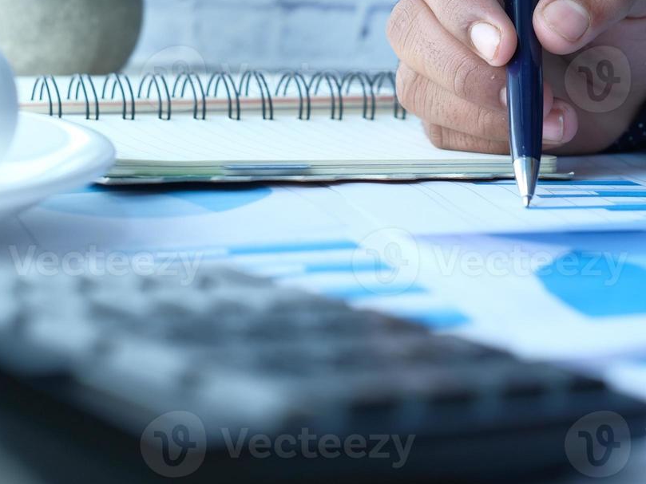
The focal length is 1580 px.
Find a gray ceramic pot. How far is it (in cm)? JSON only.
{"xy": [49, 11], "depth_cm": 80.8}
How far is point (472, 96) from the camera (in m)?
0.59
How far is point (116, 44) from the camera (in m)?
0.84
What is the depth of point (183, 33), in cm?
99.5
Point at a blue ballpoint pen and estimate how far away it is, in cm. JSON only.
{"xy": [523, 25], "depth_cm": 55.4}
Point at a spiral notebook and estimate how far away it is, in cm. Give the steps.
Location: (258, 127)
Edges: (23, 104), (553, 160)
Span in the image = sqrt((553 - 23)^2 + (160 - 104)^2) = 533 px
Physical span: about 20.9 cm
Depth = focal length * physical span / span in the image = 1580 * 20.9 / 533 = 62.0 cm
